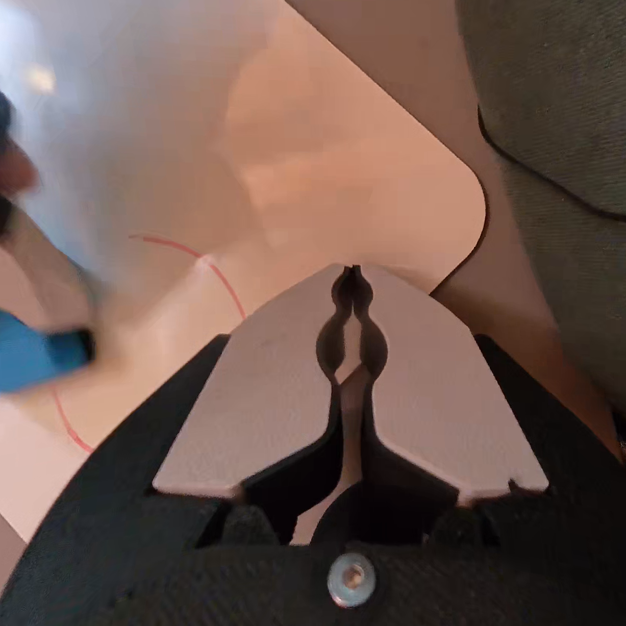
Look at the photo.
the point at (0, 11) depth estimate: 0.176 metres.
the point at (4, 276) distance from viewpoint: 0.128 metres.
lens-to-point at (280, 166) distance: 0.151 metres.
